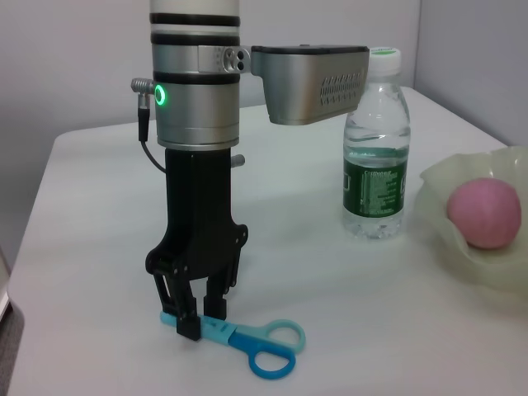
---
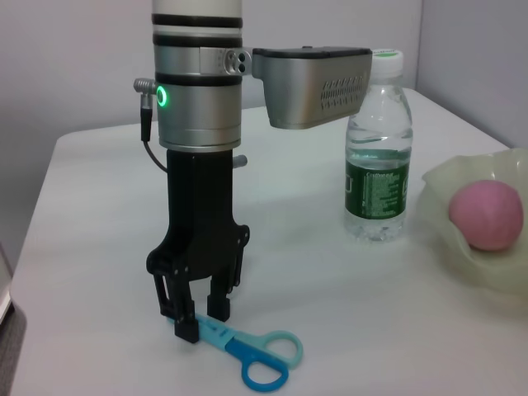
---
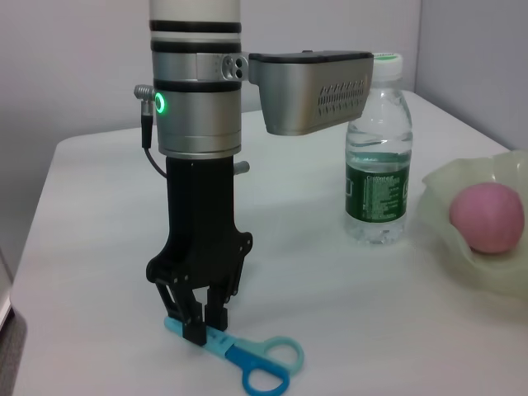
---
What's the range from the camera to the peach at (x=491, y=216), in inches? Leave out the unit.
17.6
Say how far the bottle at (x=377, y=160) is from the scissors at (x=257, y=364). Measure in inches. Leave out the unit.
8.1
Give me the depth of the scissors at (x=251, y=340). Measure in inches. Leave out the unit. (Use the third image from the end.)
15.3
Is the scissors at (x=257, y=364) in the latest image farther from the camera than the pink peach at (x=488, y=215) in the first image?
nope
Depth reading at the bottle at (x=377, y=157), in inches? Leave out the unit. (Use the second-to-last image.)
17.9
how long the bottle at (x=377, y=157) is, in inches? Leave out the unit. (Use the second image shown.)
7.1
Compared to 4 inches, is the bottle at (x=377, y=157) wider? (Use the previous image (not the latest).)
nope
